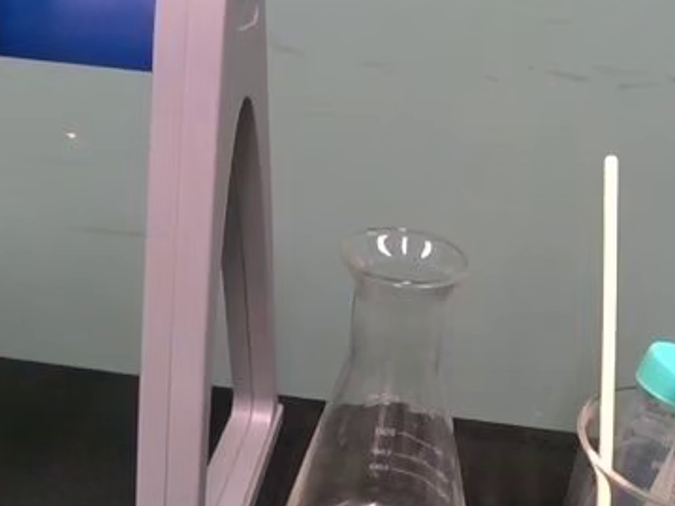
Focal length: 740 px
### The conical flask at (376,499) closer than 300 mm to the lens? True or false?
true

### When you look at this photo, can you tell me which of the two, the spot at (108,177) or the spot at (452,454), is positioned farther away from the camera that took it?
spot at (108,177)

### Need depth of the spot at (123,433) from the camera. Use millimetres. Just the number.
388

